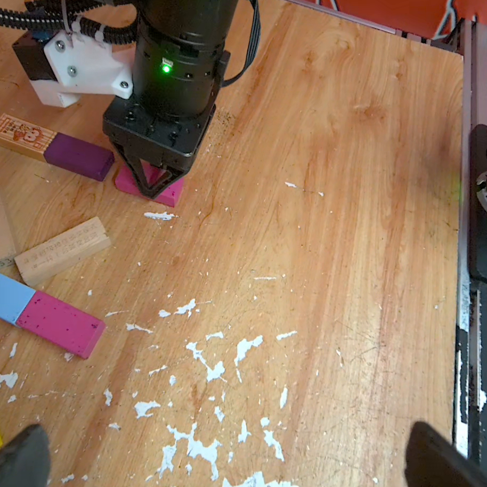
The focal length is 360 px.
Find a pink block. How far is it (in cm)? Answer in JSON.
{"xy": [49, 318], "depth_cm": 28.3}
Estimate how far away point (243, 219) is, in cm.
35.7
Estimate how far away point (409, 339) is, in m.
0.321
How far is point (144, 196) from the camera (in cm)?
34.9
